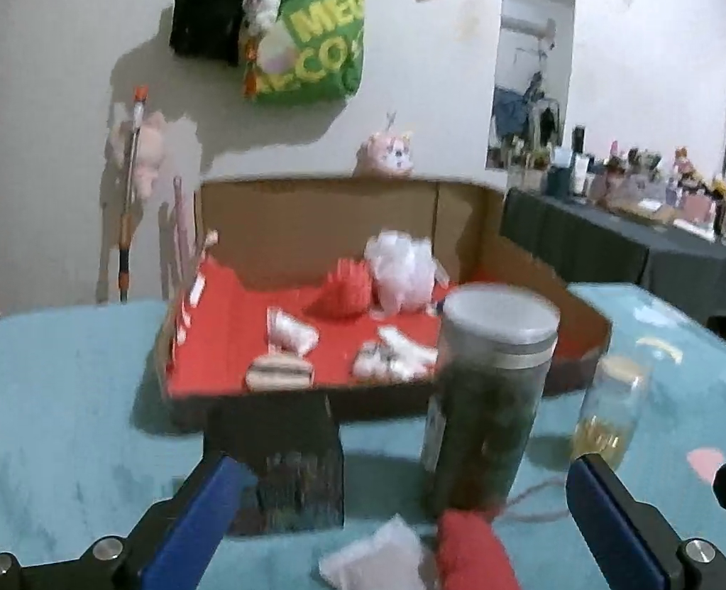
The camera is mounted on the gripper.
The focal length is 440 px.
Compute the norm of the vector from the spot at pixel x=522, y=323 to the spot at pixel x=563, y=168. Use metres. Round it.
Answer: approximately 1.25 m
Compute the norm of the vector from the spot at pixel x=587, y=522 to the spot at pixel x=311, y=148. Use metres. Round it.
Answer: approximately 1.27 m
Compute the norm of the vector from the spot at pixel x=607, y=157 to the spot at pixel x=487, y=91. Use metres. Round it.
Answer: approximately 0.56 m
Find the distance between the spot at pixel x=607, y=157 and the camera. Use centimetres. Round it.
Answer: approximately 141 cm
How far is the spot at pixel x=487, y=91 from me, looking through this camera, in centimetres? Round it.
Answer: approximately 126 cm
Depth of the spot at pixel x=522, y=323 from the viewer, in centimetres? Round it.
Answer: approximately 19 cm
